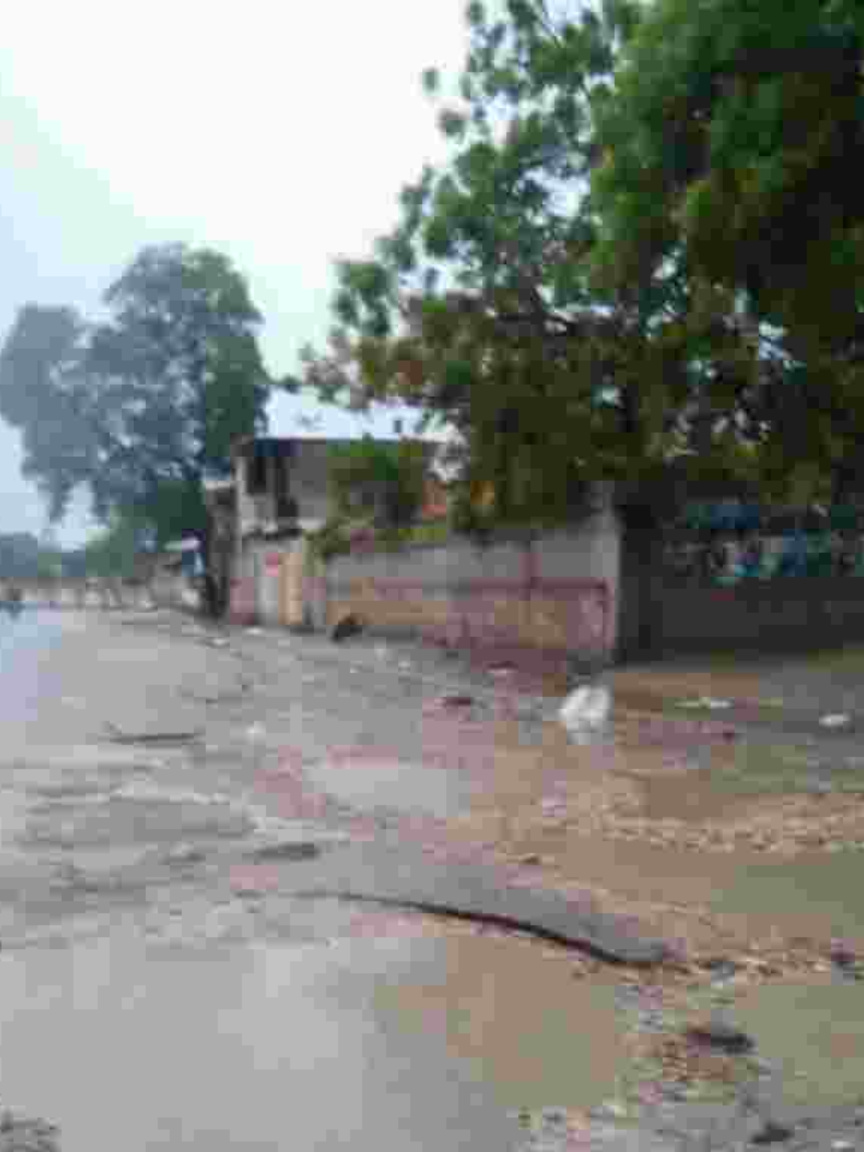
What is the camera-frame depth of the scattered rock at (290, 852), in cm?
790.2
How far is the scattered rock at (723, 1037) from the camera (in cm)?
502.0
